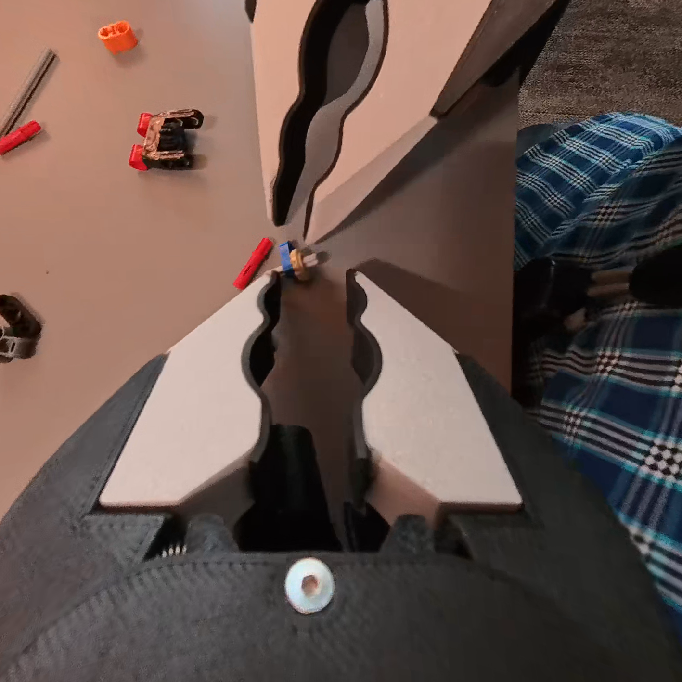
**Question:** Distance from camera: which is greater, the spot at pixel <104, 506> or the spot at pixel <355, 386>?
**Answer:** The spot at pixel <355, 386>.

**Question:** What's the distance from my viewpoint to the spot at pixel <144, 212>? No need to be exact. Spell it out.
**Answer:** Sixteen centimetres.

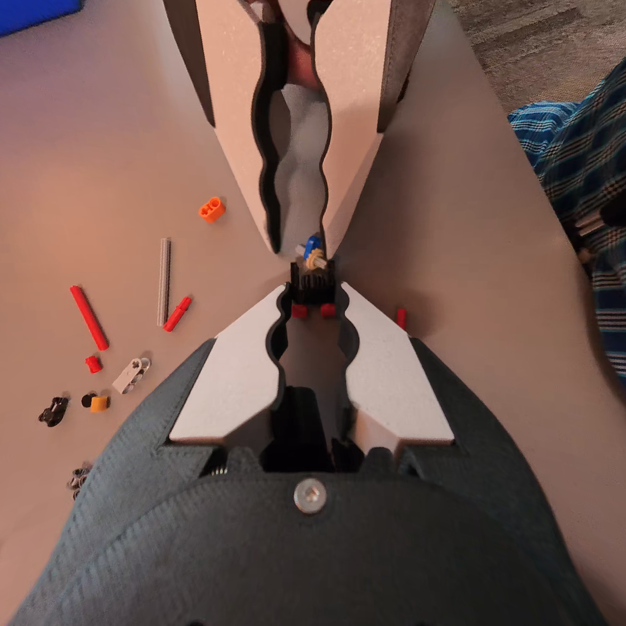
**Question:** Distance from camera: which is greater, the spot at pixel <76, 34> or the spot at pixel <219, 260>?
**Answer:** The spot at pixel <76, 34>.

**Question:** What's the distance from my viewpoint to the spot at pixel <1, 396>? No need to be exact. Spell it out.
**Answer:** Seventeen centimetres.

